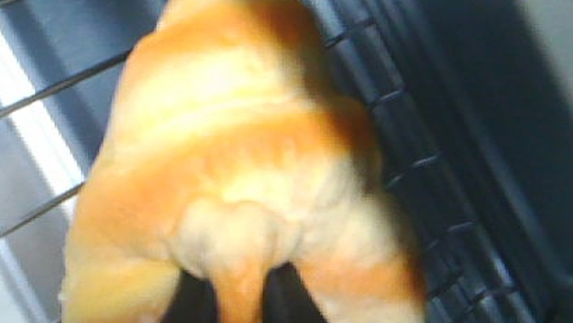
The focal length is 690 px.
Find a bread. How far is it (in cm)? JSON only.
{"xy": [235, 168], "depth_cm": 12.0}
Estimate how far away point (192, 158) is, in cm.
12.2
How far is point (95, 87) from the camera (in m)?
0.212
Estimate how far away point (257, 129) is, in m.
0.125
